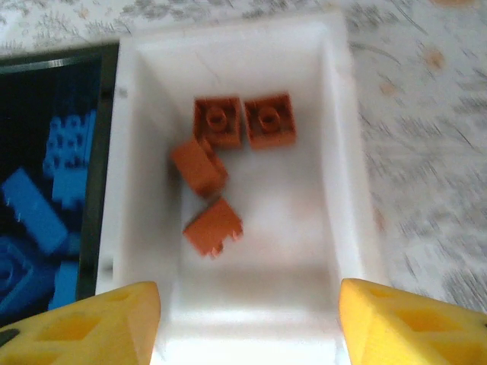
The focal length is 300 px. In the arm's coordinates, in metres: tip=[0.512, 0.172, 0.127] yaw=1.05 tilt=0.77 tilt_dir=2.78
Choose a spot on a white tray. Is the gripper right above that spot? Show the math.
White tray: at (350, 152)
Where the gripper would land: (272, 287)
Offset right in the picture ~ 0.042 m
Offset up in the picture ~ 0.057 m
Picture right, in the arm's axes = (cos(yaw), sin(yaw)) = (cos(1.05), sin(1.05)) = (0.498, 0.867)
Picture up, in the arm's axes = (-sin(yaw), cos(yaw)) = (-0.867, 0.498)
Move = offset right * picture right + offset up * picture up = 0.042 * (0.498, 0.867) + 0.057 * (-0.867, 0.498) = (-0.029, 0.065) m
Goal = tip + move = (0.512, 0.172) + (-0.029, 0.065) = (0.483, 0.237) m
Length of the move = sqrt((-0.029)**2 + 0.065**2) = 0.071 m
Lined up (within 0.02 m)? 0.071 >= 0.02, so no
